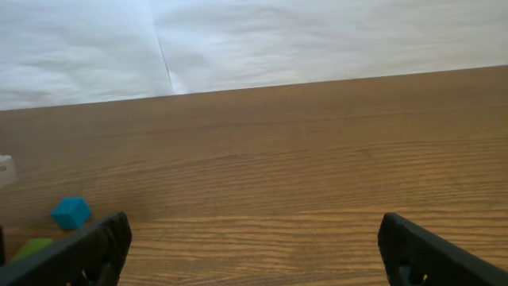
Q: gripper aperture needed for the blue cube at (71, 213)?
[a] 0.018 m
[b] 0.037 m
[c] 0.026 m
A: b
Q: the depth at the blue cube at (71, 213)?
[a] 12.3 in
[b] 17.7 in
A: a
